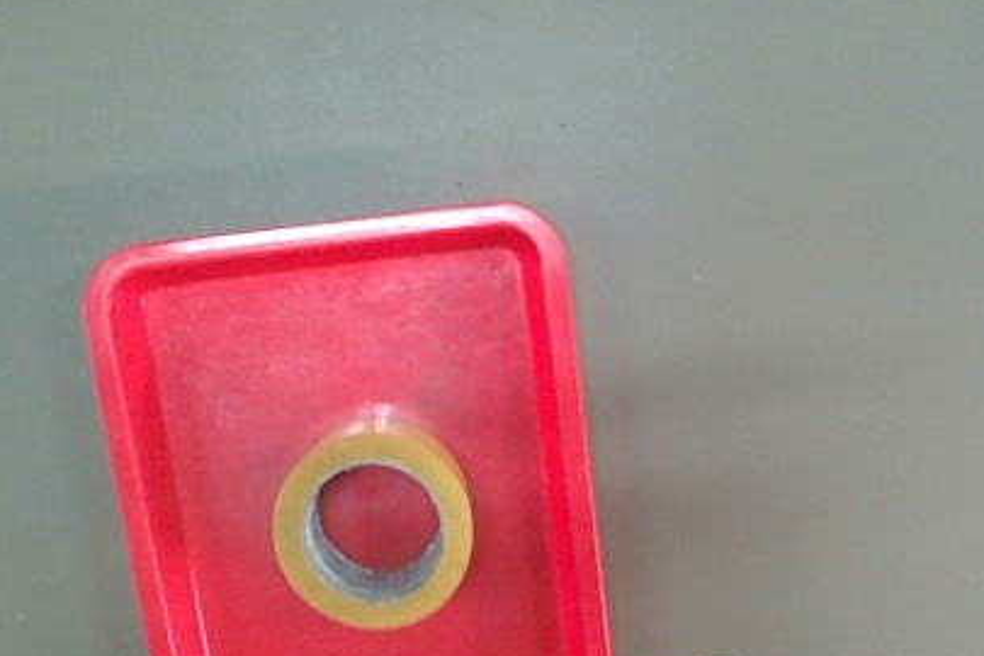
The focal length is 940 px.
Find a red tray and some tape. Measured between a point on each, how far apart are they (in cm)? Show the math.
Red tray: at (241, 346), depth ≈ 54.7 cm
Tape: at (351, 591), depth ≈ 53.6 cm
Difference in the image plane ≈ 15.5 cm
Depth difference = 54.7 − 53.6 = 1.1 cm
Straight-line distance = √(difference in the image plane² + depth difference²) = √(15.5² + 1.1²) = 15.5 cm
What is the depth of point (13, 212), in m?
0.524
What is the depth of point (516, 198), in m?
0.547
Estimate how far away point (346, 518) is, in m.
0.569
